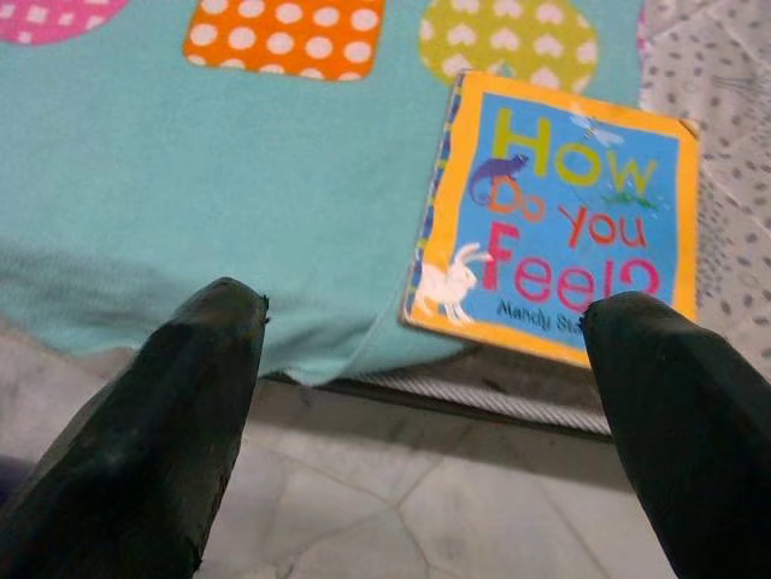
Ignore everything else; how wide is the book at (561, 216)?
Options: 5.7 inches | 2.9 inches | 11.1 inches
5.7 inches
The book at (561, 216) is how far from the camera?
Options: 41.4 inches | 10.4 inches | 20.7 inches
10.4 inches
